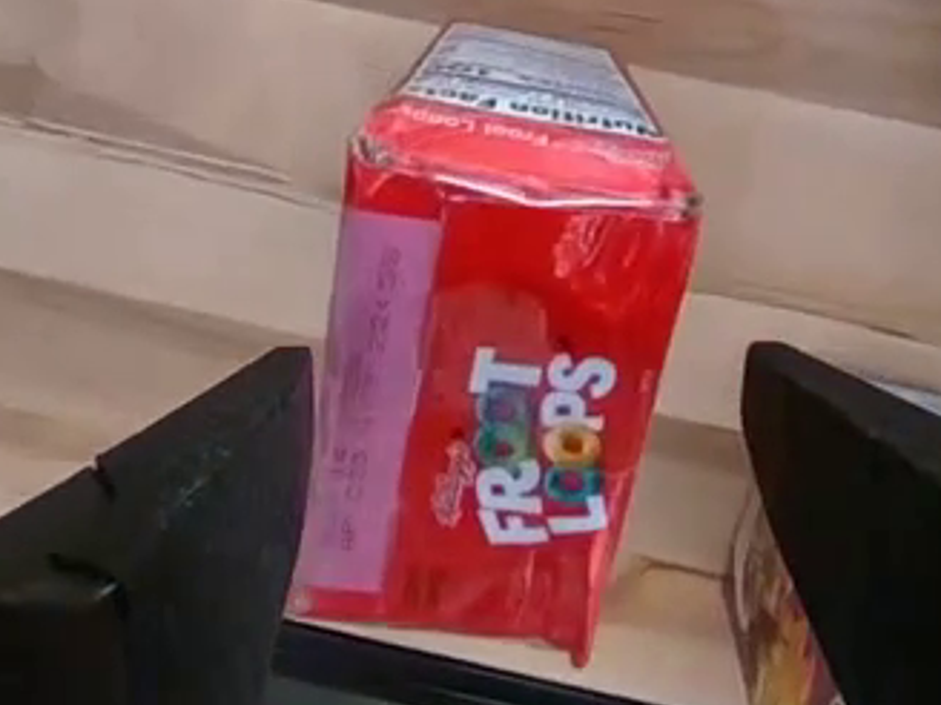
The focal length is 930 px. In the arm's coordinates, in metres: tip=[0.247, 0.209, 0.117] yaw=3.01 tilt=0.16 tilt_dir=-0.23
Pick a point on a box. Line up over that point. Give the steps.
Box: at (520, 230)
Going straight down, the gripper lands at: (536, 375)
Offset right in the picture ≈ -0.002 m
Offset up in the picture ≈ 0.018 m
Picture right, in the arm's axes = (cos(yaw), sin(yaw)) = (cos(3.01), sin(3.01)) = (-0.991, 0.131)
Picture up, in the arm's axes = (-sin(yaw), cos(yaw)) = (-0.131, -0.991)
Move = offset right × picture right + offset up × picture up = -0.002 × (-0.991, 0.131) + 0.018 × (-0.131, -0.991) = (0.000, -0.018) m
Target = tip + move = (0.247, 0.209) + (0.000, -0.018) = (0.247, 0.191) m
Distance to move = √(0.000² + (-0.018)²) = 0.018 m
Lined up before moving (within 0.02 m)? 0.018 < 0.02, so yes
